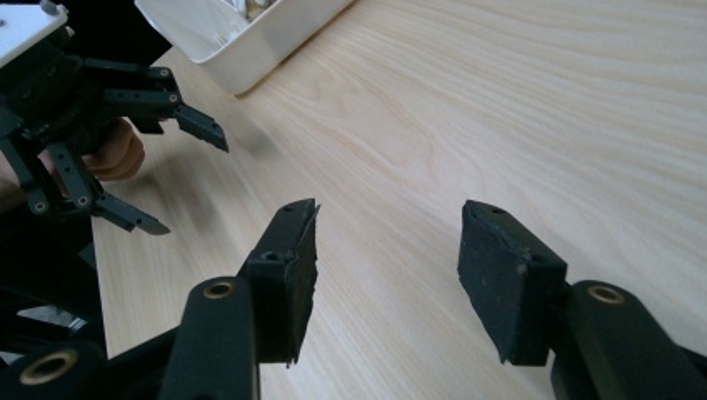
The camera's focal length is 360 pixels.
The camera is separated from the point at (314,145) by 27.2 centimeters.
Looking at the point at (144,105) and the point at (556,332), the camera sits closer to the point at (556,332).
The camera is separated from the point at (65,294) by 50.3 centimeters.
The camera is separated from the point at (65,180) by 22.2 centimeters.
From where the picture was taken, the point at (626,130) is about 17.4 centimeters away.
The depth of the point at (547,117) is 19.7 centimeters.
